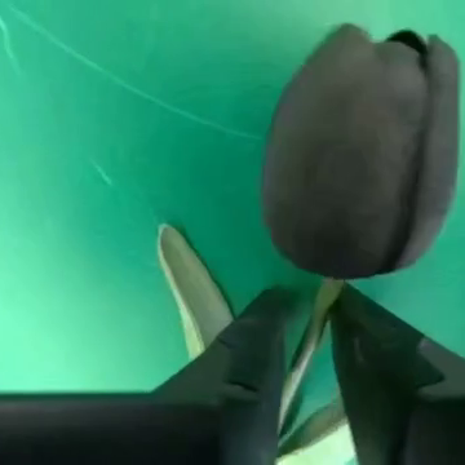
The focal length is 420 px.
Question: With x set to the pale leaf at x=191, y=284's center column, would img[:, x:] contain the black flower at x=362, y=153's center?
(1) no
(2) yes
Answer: 2

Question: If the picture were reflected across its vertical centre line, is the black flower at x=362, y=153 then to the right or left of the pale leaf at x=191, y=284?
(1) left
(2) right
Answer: 1

